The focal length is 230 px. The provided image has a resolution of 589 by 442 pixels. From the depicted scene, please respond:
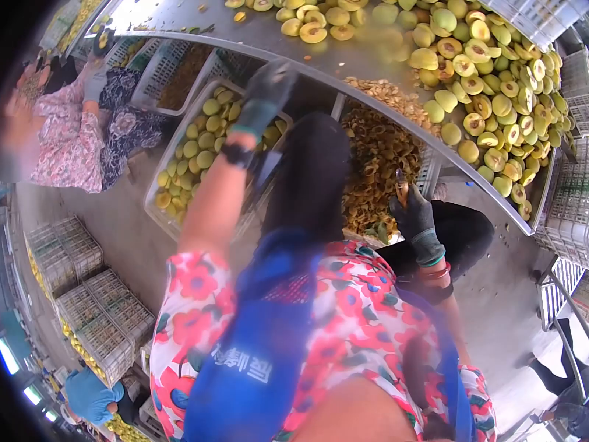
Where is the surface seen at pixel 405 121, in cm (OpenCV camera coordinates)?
(22.5, -21.3, 40.0)

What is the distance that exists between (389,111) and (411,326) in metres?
0.399

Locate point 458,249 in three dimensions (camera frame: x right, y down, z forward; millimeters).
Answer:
(386, 67, 430)

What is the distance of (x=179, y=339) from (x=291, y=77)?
1.273ft

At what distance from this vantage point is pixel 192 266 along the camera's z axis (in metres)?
0.244

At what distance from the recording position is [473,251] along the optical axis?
392mm

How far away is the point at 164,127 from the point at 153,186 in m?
0.248

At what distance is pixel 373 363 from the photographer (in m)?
0.181

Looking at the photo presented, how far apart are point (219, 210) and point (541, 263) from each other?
1576mm

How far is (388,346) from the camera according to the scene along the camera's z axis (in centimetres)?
21.7

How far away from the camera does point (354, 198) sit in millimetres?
736

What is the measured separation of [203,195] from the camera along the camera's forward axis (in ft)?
1.042

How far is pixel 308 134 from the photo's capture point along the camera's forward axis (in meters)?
0.381

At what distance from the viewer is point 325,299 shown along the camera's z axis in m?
0.249

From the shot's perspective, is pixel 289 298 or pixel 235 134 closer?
pixel 289 298

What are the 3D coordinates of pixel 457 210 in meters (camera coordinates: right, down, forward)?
(0.439, -0.032, 0.499)

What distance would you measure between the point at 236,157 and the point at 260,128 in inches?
2.39

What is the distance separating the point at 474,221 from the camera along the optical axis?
1.425 feet

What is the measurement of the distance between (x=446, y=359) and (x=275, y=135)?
64.0 centimetres
